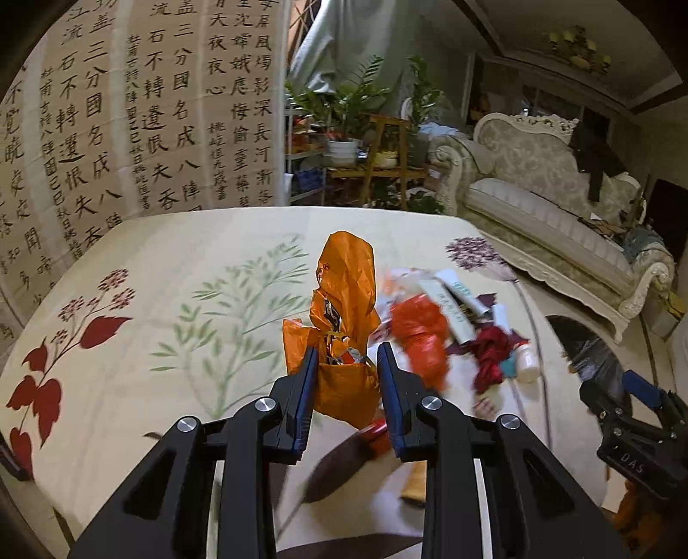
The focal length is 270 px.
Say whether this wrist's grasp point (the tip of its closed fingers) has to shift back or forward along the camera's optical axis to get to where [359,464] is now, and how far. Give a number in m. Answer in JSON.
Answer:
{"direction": "forward", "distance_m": 0.023}

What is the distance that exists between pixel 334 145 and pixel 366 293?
3.967 ft

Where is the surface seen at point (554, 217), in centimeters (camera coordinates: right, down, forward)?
(122.0, -42.0, 115.5)

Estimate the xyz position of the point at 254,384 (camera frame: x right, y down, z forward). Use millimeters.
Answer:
(-75, 77, 194)

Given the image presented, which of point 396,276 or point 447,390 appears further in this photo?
point 396,276

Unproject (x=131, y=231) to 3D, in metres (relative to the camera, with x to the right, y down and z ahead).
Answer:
(-0.433, -0.117, 0.389)

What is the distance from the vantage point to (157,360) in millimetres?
193

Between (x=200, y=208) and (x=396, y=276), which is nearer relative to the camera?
(x=396, y=276)

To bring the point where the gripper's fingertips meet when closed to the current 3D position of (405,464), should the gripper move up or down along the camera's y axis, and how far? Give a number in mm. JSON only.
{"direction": "down", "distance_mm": 88}

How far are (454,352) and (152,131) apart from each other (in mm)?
961

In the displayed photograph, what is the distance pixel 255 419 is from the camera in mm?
68

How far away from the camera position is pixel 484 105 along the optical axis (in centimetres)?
355.5

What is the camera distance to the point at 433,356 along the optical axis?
7.71 inches

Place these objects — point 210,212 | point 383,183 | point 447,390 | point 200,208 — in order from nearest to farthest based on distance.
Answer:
point 447,390
point 210,212
point 200,208
point 383,183

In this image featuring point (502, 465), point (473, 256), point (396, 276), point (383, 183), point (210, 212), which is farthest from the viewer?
point (383, 183)

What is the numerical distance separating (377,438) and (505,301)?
0.247 m

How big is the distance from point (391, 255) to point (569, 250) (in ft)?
4.732

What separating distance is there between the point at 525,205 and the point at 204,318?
64.82 inches

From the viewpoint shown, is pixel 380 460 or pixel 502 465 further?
pixel 380 460

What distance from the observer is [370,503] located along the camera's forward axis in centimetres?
13.0

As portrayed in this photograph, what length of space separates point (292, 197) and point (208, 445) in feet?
4.734

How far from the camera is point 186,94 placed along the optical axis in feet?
1.830

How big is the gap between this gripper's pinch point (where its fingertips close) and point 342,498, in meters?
0.102

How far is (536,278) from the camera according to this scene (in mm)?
1361

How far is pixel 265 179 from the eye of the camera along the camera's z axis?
3.255 ft

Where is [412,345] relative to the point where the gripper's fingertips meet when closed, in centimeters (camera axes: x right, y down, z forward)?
(5.4, 1.2, 8.1)

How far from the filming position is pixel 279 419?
73 mm
